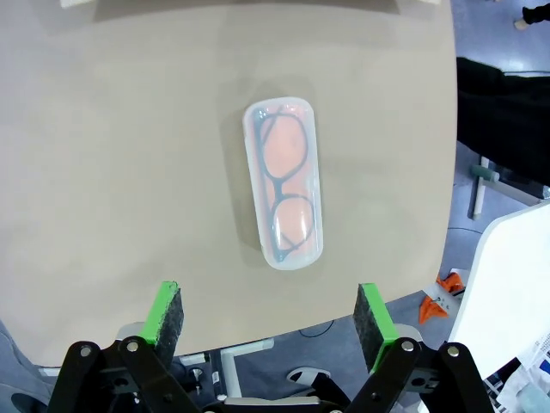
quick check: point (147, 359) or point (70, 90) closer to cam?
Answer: point (147, 359)
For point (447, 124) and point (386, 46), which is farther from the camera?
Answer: point (447, 124)
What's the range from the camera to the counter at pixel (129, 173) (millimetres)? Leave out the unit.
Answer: 256
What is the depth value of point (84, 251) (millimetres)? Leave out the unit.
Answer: 269
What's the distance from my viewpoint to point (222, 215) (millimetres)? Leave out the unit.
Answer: 294
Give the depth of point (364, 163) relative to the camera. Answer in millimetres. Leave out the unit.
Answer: 312
